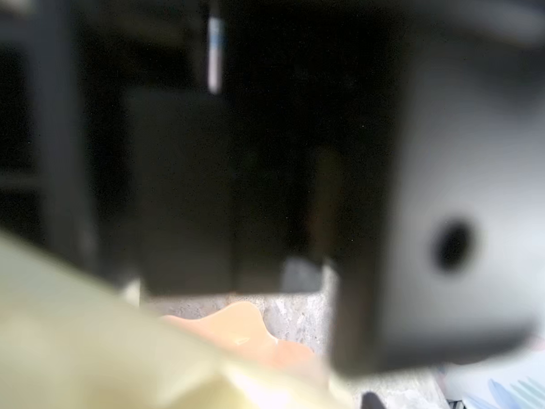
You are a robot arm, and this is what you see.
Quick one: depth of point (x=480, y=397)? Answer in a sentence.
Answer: From the viewpoint of this photo, point (x=480, y=397) is 581 millimetres away.
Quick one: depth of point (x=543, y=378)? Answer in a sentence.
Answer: From the viewpoint of this photo, point (x=543, y=378) is 498 millimetres away.
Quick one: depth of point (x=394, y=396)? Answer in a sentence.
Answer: From the viewpoint of this photo, point (x=394, y=396) is 486 millimetres away.
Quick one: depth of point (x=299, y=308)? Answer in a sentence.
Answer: From the viewpoint of this photo, point (x=299, y=308) is 457 millimetres away.
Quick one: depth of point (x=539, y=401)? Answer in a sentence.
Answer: From the viewpoint of this photo, point (x=539, y=401) is 507 millimetres away.
